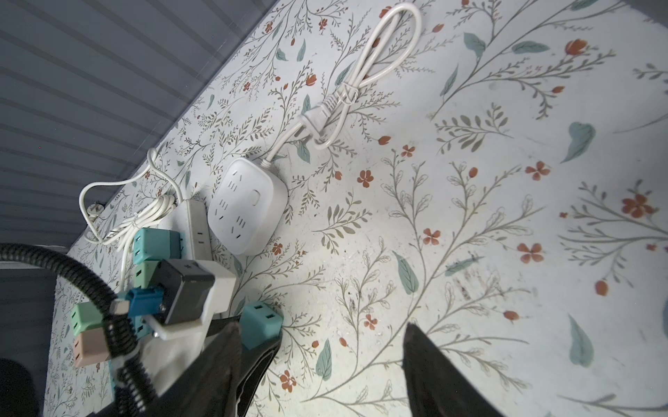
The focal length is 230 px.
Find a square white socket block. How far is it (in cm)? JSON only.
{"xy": [249, 202], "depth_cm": 27.6}
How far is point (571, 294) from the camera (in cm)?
14.7
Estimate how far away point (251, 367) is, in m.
0.192
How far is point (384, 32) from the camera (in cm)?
25.4
